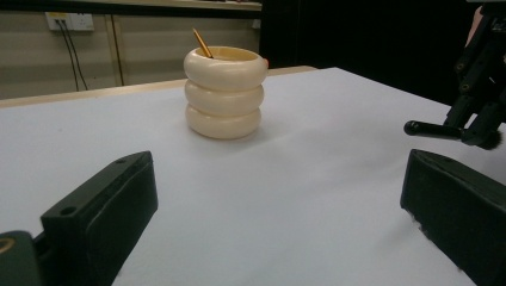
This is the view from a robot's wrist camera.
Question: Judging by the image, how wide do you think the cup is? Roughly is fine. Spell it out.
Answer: ten centimetres

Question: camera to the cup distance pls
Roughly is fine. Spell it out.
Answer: twenty-nine centimetres

